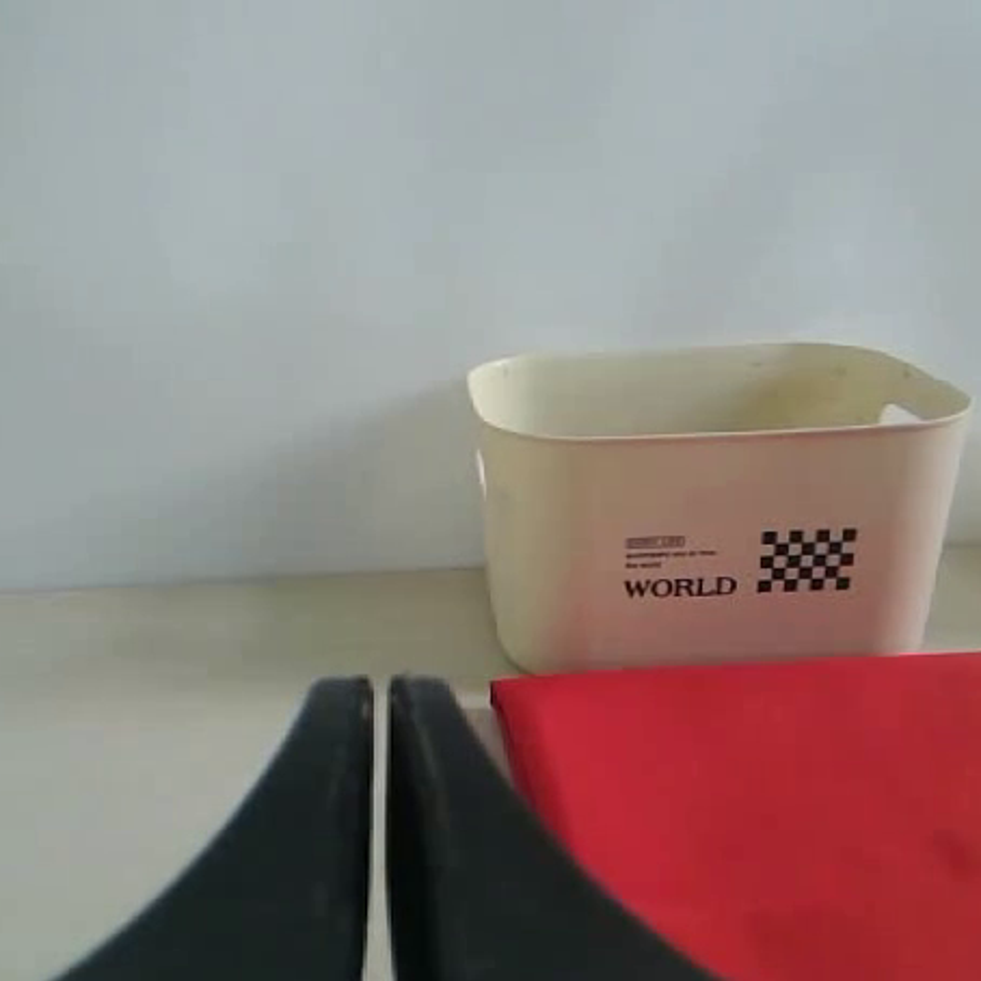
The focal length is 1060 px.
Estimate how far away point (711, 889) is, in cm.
40.1
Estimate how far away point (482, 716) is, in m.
0.55
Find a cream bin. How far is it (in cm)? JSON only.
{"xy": [716, 508], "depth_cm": 53.0}
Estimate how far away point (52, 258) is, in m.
0.63
